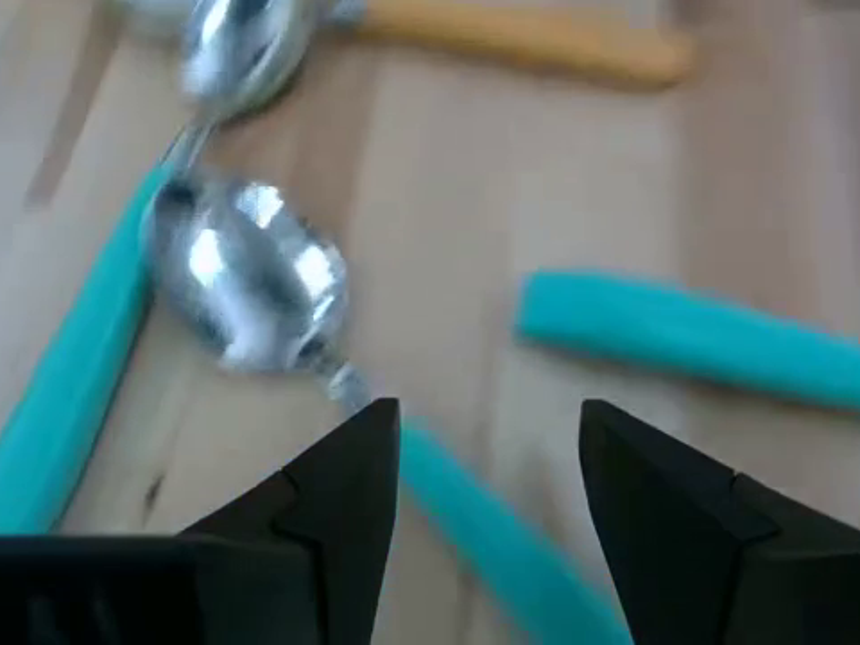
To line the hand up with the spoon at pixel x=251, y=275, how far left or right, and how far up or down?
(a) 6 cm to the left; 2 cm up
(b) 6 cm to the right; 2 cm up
a

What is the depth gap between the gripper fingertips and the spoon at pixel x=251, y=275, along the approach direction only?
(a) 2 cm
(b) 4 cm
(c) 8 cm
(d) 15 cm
b

